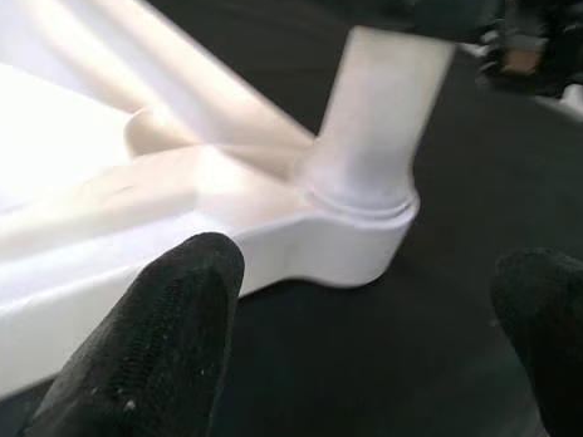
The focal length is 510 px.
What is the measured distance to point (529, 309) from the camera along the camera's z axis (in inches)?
3.35

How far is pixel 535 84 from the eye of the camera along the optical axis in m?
0.149

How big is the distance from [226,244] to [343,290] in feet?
0.518

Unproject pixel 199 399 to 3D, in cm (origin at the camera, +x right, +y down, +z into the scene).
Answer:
(-1.3, 2.6, 7.6)

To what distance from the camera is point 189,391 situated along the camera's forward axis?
0.239ft

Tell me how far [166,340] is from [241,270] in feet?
0.108

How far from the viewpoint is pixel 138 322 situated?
72 mm

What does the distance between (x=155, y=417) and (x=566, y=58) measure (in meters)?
0.138

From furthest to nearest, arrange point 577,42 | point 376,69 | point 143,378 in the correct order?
point 376,69
point 577,42
point 143,378

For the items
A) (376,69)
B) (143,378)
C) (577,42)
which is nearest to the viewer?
(143,378)

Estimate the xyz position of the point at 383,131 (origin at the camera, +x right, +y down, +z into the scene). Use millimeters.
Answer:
(38, -36, 208)

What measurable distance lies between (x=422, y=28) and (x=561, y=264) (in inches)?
3.85

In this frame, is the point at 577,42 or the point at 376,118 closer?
the point at 577,42

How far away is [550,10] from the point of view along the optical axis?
5.19 inches

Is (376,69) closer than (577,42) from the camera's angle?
No

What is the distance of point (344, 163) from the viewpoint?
0.222 meters

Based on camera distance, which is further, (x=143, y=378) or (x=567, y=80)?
(x=567, y=80)

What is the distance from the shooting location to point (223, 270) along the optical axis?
0.091 m

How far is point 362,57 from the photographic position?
0.191m

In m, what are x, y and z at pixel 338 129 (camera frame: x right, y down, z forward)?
(0.021, -0.038, 0.218)

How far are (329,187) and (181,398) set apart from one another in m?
0.165

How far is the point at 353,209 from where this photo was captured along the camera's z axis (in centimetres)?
22.8

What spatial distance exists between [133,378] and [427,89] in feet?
0.544
